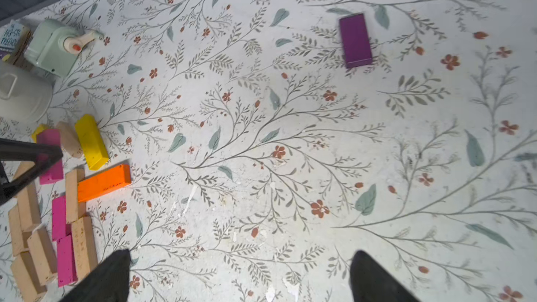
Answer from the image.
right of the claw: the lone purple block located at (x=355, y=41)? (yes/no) Yes
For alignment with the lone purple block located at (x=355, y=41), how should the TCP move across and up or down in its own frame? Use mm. 136 to the right and 39 up
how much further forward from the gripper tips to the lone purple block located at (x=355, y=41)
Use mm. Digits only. 248
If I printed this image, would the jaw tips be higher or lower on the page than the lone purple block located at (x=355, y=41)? Lower
